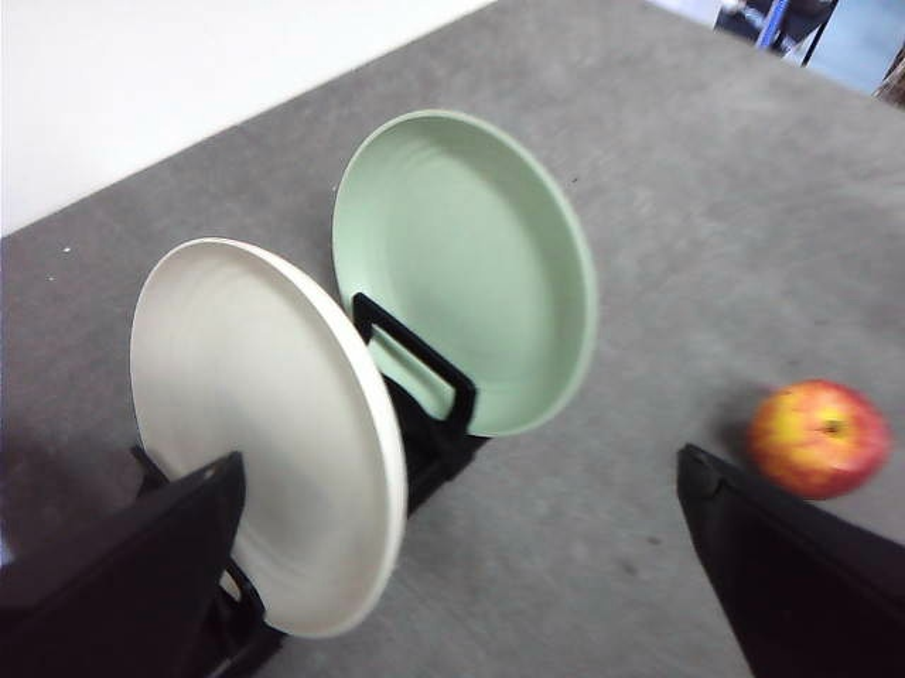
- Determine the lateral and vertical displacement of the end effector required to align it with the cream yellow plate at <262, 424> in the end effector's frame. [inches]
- left: 4.2in / down: 3.5in
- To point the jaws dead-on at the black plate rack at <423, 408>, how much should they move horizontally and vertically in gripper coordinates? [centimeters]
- left: 2.6cm / down: 12.0cm
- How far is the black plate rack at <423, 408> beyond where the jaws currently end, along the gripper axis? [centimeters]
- ~26.7cm
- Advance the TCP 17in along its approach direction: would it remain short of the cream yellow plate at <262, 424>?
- no
